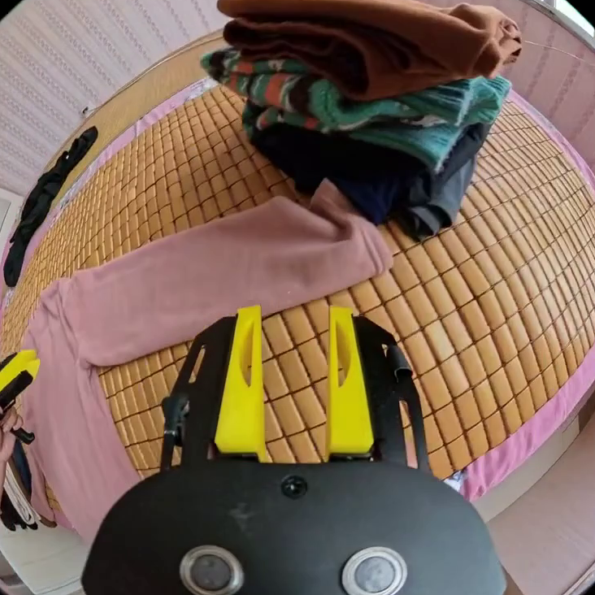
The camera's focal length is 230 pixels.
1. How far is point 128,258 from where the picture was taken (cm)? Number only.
26.5
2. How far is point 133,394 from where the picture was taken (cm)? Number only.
24.6
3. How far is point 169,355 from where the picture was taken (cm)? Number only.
24.6
